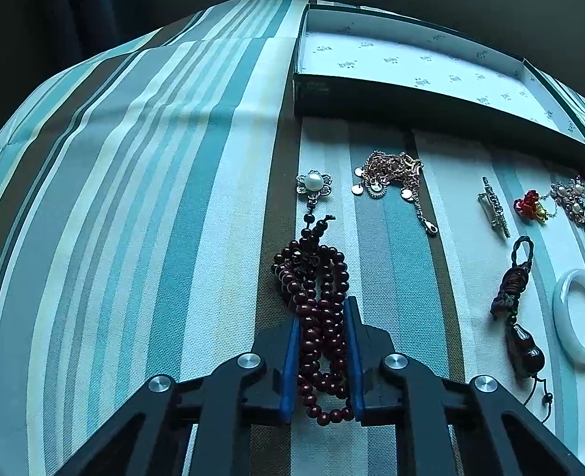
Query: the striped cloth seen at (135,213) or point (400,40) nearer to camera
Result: the striped cloth seen at (135,213)
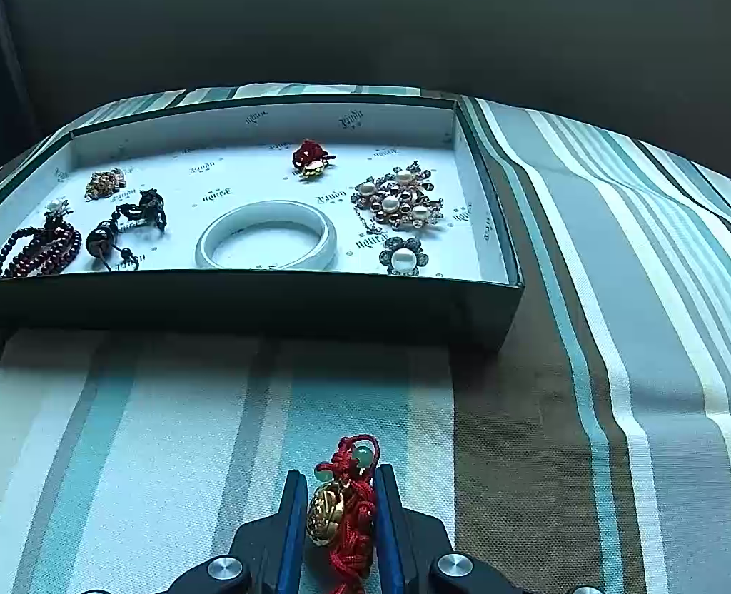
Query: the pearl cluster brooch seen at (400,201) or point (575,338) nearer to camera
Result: point (575,338)
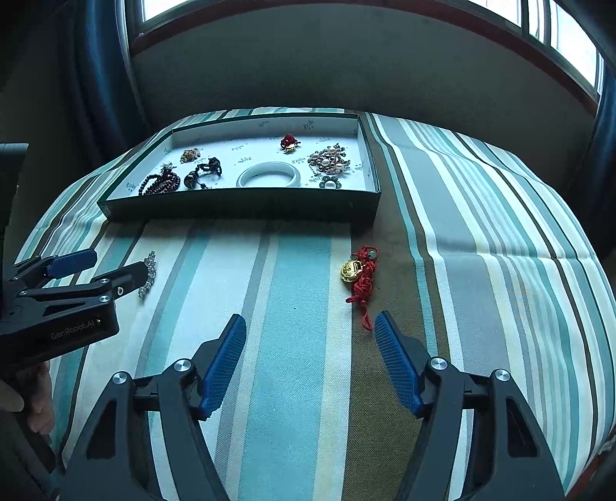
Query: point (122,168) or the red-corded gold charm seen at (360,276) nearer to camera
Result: the red-corded gold charm seen at (360,276)
